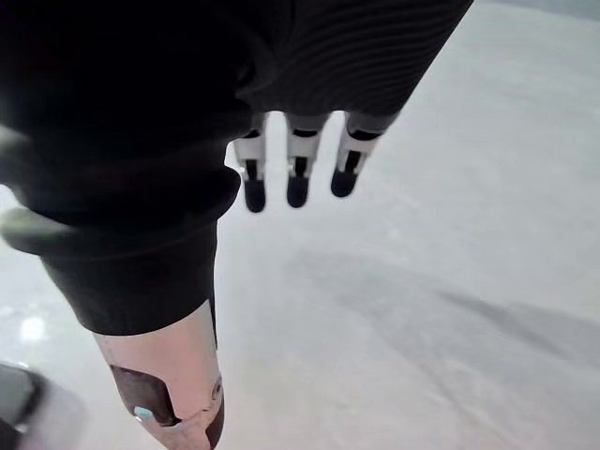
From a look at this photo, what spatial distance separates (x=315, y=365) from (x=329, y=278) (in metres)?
0.057

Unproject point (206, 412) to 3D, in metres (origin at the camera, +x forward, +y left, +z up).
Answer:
(0.092, 0.028, -0.058)

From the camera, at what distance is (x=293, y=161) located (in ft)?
0.442

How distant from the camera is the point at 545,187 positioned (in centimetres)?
25.2

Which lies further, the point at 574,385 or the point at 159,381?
the point at 574,385

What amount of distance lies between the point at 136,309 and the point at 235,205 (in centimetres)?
17.4

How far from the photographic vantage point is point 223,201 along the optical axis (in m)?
0.061

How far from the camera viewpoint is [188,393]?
0.084 m

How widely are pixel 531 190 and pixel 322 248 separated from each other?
0.649ft

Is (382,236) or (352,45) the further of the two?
(382,236)

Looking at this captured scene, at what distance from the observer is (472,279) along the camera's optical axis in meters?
0.200

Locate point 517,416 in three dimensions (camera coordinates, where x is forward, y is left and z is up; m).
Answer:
(0.154, -0.124, -0.100)

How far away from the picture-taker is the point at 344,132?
118mm

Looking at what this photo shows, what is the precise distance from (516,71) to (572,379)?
1.245ft

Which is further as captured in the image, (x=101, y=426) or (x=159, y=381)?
(x=101, y=426)

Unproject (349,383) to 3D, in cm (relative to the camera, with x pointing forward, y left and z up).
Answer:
(16.2, -3.2, -8.5)

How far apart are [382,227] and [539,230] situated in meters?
0.126

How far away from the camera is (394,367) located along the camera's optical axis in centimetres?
16.7

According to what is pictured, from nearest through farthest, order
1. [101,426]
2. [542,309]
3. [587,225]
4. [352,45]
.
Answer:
[352,45]
[101,426]
[542,309]
[587,225]

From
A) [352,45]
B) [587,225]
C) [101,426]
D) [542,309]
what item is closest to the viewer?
[352,45]

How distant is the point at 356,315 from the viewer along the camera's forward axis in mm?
184

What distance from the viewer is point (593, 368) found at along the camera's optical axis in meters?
0.168

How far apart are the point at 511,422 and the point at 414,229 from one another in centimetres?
13.1
